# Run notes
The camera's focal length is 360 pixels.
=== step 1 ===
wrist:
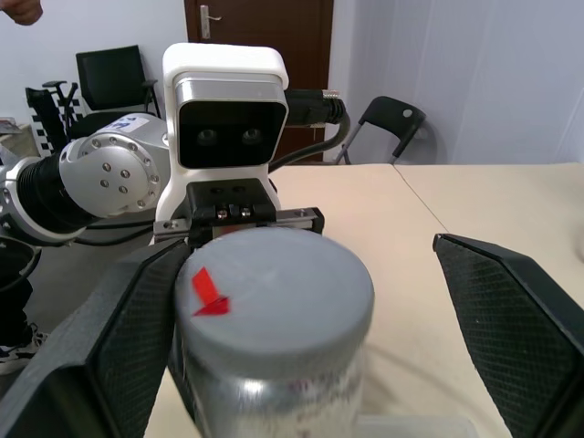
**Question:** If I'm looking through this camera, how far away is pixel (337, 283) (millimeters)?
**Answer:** 84 mm

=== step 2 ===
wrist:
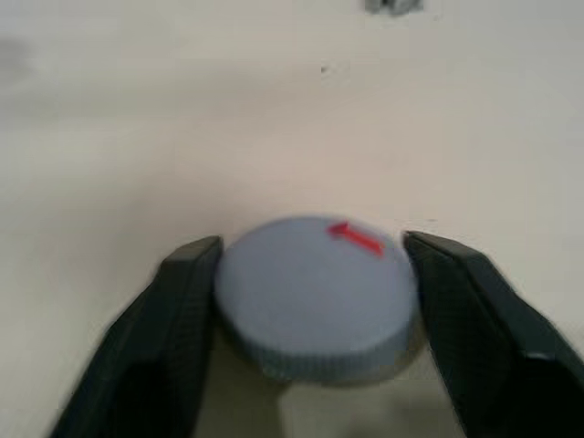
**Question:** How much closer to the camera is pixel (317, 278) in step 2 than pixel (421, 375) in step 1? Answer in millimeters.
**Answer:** 213 mm

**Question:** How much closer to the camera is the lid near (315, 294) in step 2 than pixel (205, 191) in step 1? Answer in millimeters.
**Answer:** 76 mm

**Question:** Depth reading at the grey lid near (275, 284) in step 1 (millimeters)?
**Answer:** 82 mm

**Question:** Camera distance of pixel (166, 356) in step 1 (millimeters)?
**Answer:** 78 mm

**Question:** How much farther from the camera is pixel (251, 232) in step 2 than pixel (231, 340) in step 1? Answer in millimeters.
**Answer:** 25 mm

